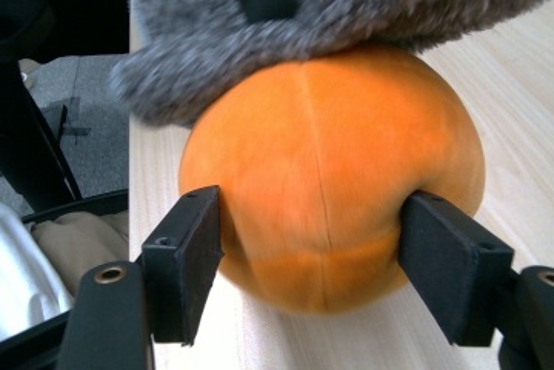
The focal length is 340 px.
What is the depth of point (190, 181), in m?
0.102
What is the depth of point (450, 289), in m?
0.075
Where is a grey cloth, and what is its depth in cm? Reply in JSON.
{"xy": [208, 50], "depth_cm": 11.8}
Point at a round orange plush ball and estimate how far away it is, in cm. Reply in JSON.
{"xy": [340, 131], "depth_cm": 8.3}
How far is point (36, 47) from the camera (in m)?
0.295
